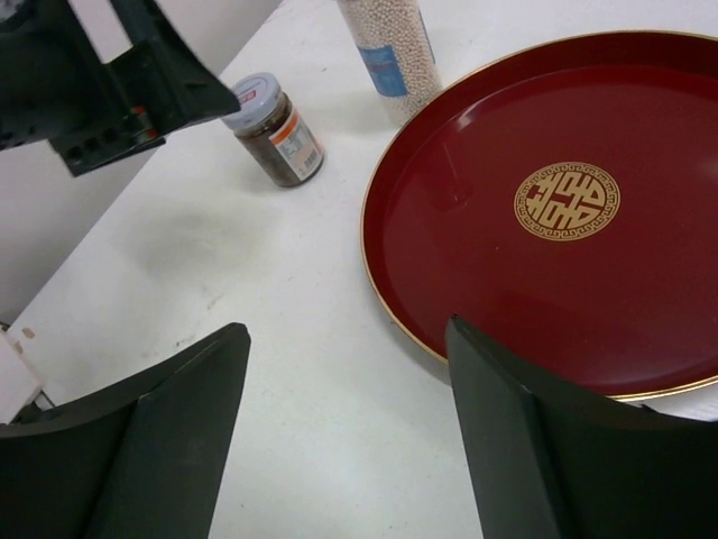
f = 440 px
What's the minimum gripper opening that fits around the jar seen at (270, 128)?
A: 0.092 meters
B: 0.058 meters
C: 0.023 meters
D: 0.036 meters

B

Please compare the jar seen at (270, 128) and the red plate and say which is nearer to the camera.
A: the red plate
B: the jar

A

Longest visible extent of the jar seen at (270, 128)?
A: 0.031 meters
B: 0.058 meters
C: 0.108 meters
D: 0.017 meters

C

